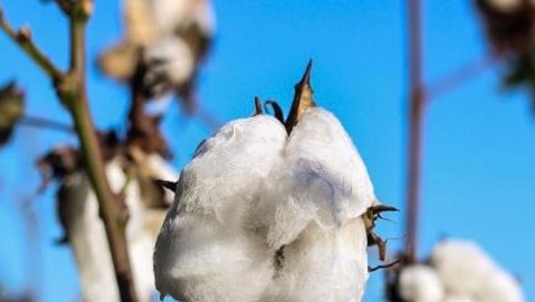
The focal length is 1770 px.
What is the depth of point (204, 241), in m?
0.42
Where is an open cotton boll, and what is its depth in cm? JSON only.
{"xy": [91, 242], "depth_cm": 62.4}
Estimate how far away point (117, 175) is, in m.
0.65
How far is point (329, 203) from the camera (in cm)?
41.0
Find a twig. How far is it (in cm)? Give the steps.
Position in the image: (46, 124)
Edge pixels: (20, 120), (74, 129)
Span in the image = sqrt((74 - 20)**2 + (129 - 120)**2) = 55 px
Actual span ~ 1.9 cm
Depth = focal length * actual span / span in the image = 1770 * 1.9 / 55 = 61.1 cm
